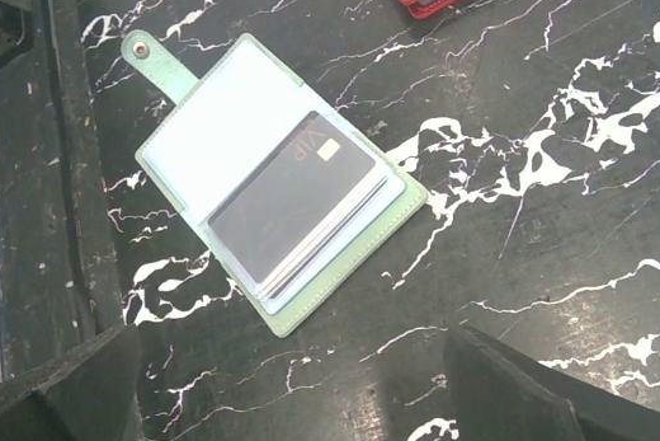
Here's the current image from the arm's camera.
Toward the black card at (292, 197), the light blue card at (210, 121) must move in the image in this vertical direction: down.
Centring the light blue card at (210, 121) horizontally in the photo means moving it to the right.
